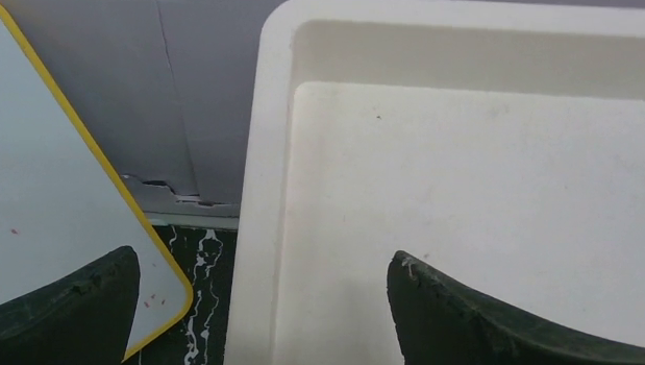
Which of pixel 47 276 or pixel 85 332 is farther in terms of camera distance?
pixel 47 276

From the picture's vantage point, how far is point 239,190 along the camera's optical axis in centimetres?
42.6

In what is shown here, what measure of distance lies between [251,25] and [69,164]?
0.15 metres

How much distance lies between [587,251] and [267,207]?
13.0cm

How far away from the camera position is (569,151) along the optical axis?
21.3 cm

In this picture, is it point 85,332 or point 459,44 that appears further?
point 459,44

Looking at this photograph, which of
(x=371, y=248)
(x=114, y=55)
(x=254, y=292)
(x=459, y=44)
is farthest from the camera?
(x=114, y=55)

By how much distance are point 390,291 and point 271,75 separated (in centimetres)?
9.7

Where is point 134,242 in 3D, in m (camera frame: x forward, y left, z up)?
(0.331, 0.145, -0.046)

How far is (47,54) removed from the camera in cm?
29.2

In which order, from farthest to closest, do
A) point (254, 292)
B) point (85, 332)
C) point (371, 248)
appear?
point (371, 248) → point (254, 292) → point (85, 332)

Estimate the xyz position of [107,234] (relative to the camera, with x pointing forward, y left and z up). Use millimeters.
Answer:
(318, 160, -38)

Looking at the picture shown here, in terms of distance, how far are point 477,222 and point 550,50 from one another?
0.08 metres

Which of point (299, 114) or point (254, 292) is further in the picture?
point (299, 114)

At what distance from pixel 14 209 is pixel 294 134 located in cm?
21.0

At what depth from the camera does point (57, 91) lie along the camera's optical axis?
0.912 feet

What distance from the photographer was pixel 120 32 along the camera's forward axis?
0.911 feet

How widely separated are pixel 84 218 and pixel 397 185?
231 mm

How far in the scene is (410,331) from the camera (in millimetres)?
128

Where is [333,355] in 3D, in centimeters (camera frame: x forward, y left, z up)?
(16.3, -0.4, -6.3)

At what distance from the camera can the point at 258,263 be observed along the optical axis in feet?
0.52

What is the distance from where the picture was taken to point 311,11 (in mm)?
196

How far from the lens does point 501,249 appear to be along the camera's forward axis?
0.19 m
